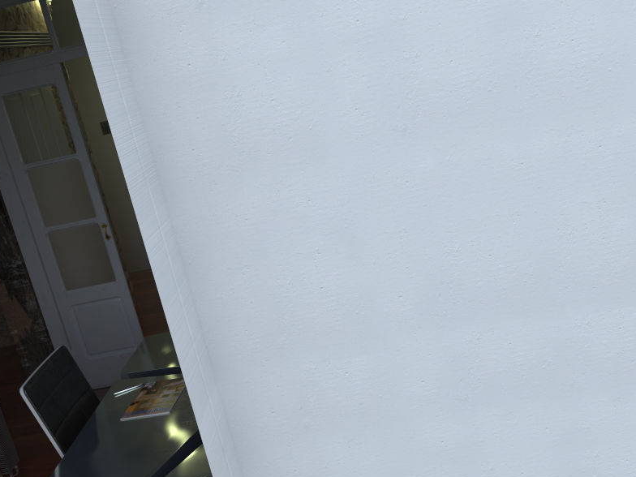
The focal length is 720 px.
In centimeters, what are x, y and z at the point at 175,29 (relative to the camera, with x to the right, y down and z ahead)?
(-30, -45, 153)

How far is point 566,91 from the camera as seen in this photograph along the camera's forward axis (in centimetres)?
152

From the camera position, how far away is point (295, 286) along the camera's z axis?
1.68m

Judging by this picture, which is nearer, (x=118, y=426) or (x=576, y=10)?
(x=576, y=10)

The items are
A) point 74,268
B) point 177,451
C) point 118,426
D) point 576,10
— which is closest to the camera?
point 576,10

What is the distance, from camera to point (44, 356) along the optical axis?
5.01m

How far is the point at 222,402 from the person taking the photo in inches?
69.8

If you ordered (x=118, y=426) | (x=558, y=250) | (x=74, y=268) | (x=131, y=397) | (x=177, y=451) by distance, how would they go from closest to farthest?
1. (x=558, y=250)
2. (x=177, y=451)
3. (x=118, y=426)
4. (x=131, y=397)
5. (x=74, y=268)

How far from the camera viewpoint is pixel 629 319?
65.3 inches

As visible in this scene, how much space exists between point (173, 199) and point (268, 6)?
18.7 inches

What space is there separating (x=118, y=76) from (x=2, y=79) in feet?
11.2

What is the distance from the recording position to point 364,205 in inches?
63.5

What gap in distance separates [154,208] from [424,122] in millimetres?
613

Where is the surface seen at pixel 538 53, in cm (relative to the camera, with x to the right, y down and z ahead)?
(46, -39, 150)

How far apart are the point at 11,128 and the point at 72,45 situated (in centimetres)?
67

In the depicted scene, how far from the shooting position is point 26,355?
197 inches

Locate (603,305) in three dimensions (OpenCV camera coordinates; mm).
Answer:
(659, 154, 1653)

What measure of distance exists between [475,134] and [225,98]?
0.55m

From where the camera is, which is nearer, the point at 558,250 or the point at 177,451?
the point at 558,250

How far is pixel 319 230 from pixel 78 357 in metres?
3.82

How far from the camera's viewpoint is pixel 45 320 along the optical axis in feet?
16.1

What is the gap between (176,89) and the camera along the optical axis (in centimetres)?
156
